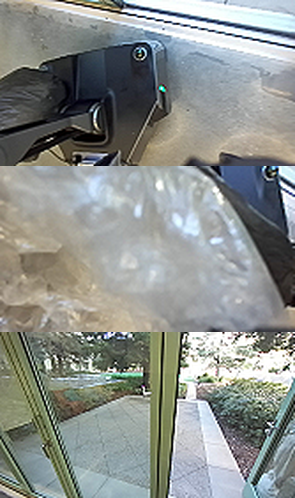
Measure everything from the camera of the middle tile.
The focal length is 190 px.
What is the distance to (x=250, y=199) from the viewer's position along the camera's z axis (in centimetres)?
56.7

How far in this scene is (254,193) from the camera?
1.862ft

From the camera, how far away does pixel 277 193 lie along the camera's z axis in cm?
58.7

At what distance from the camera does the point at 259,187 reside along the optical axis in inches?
22.44

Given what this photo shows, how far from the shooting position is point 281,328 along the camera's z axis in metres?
0.080

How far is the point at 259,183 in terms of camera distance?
0.569 m

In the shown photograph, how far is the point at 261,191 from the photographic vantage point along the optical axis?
57.2 centimetres

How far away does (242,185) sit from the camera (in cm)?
55.8

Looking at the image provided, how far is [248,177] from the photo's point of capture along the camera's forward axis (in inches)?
22.06
